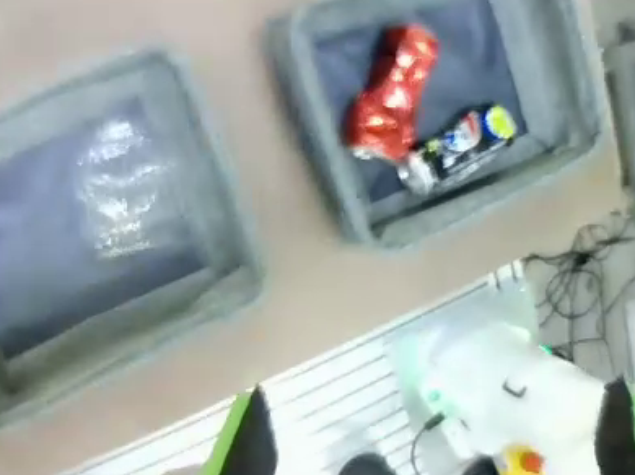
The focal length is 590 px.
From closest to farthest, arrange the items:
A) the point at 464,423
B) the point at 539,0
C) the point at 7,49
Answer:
the point at 7,49, the point at 539,0, the point at 464,423

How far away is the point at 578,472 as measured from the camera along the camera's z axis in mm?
473

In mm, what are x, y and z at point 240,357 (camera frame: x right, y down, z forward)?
(-75, 112, 551)

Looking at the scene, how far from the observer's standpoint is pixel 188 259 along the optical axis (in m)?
0.513

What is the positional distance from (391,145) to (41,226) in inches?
12.13

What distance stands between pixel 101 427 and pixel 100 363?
11.5 centimetres

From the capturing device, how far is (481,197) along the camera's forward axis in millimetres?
529

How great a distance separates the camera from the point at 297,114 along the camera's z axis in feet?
1.702

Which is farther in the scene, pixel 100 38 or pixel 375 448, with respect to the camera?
pixel 375 448

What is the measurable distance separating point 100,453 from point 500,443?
51.5cm

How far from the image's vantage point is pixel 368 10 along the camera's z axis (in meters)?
0.517

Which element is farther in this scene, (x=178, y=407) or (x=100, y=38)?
(x=178, y=407)

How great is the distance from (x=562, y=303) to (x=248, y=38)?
1.606 meters

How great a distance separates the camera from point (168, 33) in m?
0.477

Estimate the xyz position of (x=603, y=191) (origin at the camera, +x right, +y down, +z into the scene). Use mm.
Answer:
(346, -58, 660)

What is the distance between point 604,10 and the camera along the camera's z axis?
1681mm

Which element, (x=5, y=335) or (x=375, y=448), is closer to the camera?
(x=5, y=335)

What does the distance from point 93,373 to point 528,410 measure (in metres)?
0.458

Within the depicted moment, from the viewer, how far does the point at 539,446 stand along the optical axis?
1.983 ft

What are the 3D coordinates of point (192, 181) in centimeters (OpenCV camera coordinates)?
(-10.7, -4.8, 49.7)

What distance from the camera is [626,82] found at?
5.274 feet

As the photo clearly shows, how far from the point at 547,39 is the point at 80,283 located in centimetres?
51.0

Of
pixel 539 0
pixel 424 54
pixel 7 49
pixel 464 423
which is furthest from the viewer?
pixel 464 423
